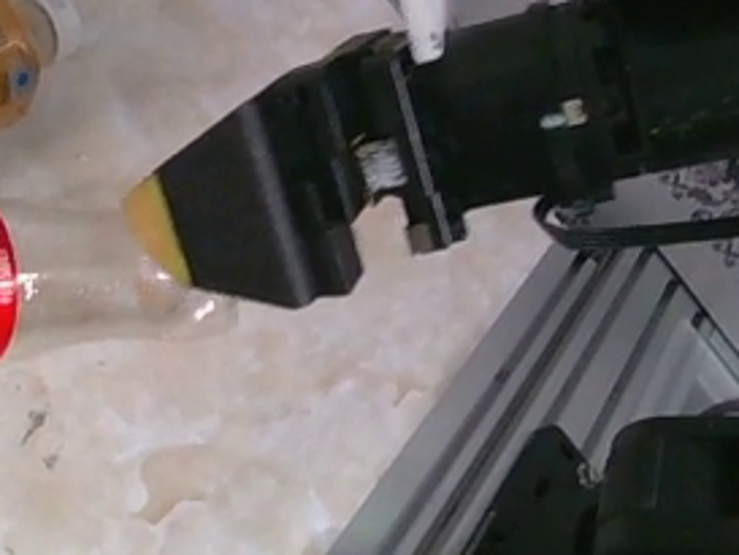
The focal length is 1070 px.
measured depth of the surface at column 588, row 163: 31.1 centimetres.
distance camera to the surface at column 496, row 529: 55.6 centimetres.
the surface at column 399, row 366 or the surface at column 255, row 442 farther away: The surface at column 399, row 366.
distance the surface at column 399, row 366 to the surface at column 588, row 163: 27.2 centimetres.
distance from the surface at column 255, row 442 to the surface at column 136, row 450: 6.3 centimetres.
